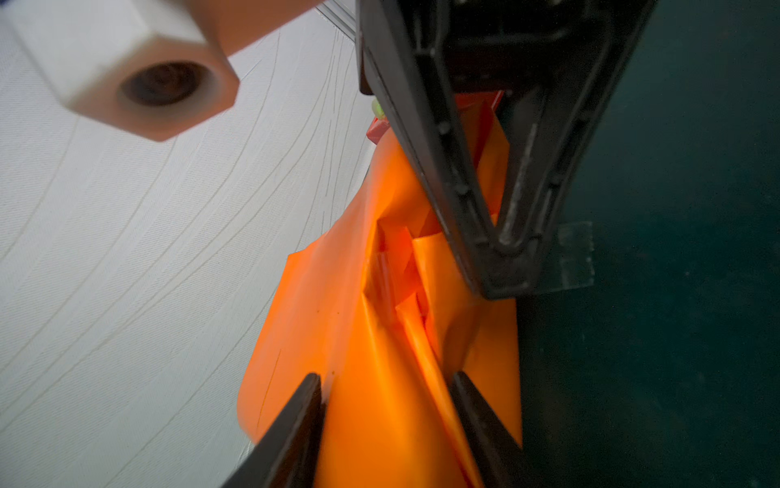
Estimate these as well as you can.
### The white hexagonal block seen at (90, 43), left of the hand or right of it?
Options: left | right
left

